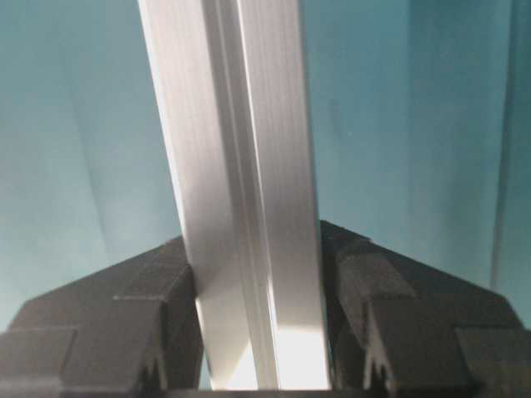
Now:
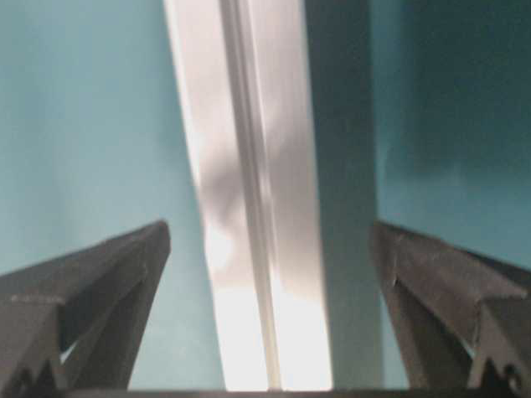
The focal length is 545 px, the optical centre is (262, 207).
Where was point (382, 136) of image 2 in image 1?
[328, 58]
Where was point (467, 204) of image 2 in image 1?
[368, 92]
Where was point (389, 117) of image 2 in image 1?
[331, 49]
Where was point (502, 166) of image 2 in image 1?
[383, 73]
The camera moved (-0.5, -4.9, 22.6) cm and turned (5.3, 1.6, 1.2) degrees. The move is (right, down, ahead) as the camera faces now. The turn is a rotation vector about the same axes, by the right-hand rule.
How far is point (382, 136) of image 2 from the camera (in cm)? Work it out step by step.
Match in image 1: (328, 58)
Lens distortion: small
Without the rotation = (328, 58) rotated by (-5.3, -1.6, -1.2) degrees = (309, 110)
Shift in x = 309 - 382 = -73 px
Pixels from centre = 309 - 262 = 47 px
Depth = (focal length * move right - pixels from centre * move ahead) / shift = (545 * (-0.5) - 47 * 22.6) / (-73) = (-272.5 - 1062.2) / (-73) = -1334.7 / (-73) = 18.3 cm
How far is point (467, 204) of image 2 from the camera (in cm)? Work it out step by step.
Match in image 1: (368, 92)
Lens distortion: small
Without the rotation = (368, 92) rotated by (-5.3, -1.6, -1.2) degrees = (349, 142)
Shift in x = 349 - 467 = -118 px
Pixels from centre = 349 - 262 = 87 px
Depth = (focal length * move right - pixels from centre * move ahead) / shift = (545 * (-0.5) - 87 * 22.6) / (-118) = (-272.5 - 1966.2) / (-118) = -2238.7 / (-118) = 19.0 cm
